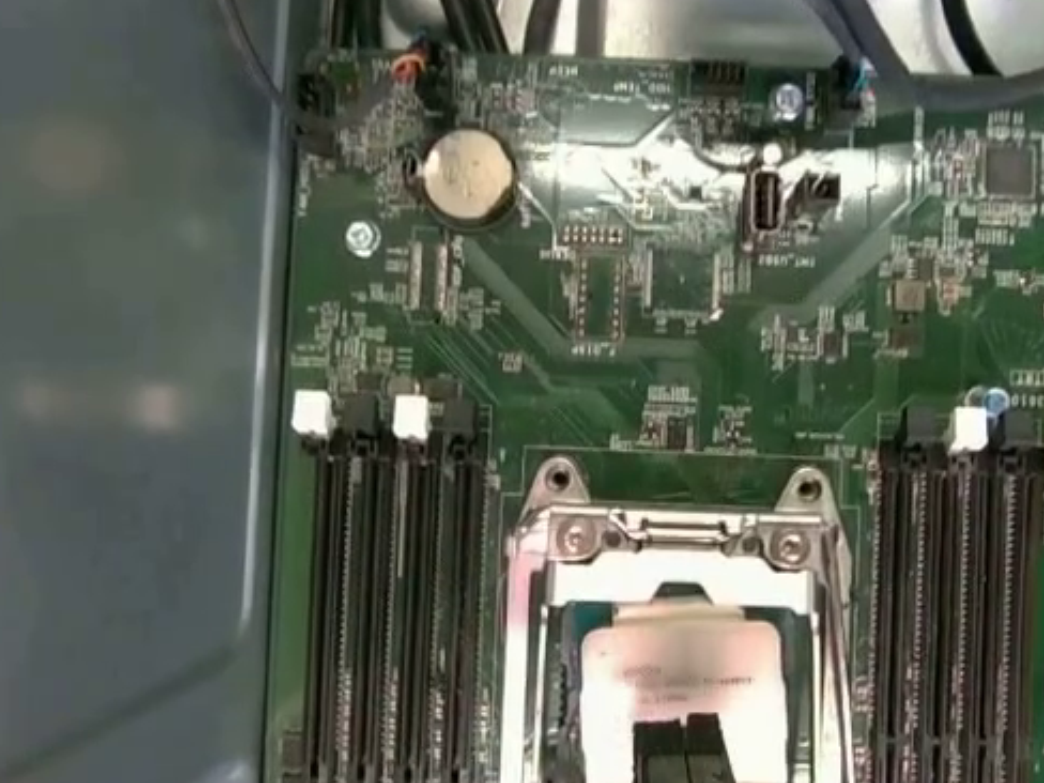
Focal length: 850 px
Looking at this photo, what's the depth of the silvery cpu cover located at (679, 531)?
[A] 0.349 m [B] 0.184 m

B

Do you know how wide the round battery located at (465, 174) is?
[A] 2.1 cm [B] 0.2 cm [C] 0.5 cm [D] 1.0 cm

A

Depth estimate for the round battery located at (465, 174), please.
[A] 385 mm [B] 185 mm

B

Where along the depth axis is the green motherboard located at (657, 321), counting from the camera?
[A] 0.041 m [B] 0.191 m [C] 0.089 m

B

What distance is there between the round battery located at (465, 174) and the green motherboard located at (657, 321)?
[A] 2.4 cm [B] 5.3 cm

B

